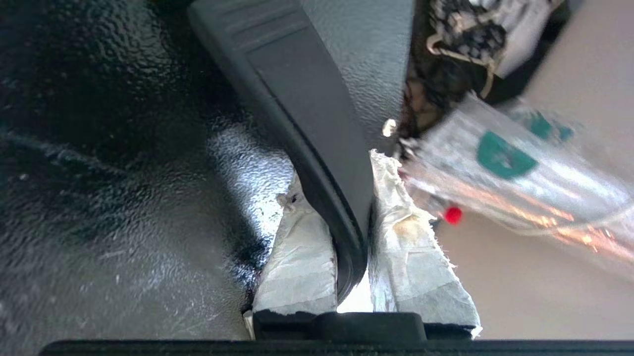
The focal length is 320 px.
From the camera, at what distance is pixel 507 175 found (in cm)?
46.0

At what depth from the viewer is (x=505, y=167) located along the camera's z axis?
459mm
